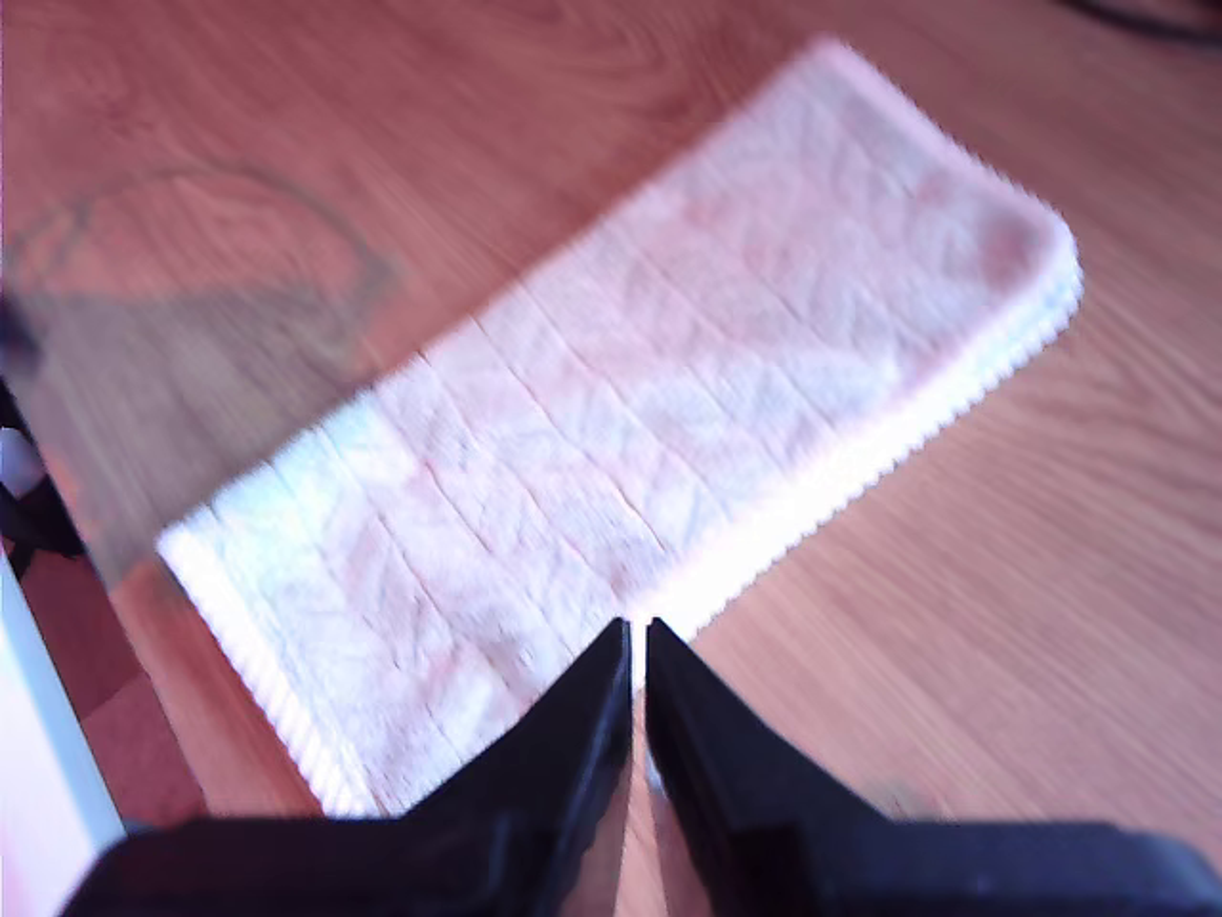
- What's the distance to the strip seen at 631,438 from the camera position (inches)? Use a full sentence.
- The distance from the camera to the strip seen at 631,438 is 10.6 inches.
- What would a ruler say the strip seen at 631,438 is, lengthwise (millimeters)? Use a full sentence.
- At its longest, the strip seen at 631,438 measures roughly 279 millimeters.
